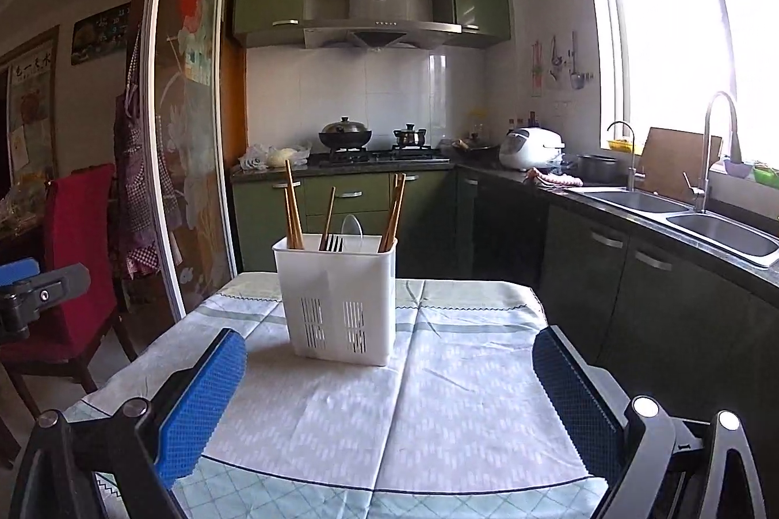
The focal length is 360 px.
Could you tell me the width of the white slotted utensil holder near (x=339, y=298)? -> Roughly 0.139 m
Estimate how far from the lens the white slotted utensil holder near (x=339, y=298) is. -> Roughly 0.406 m
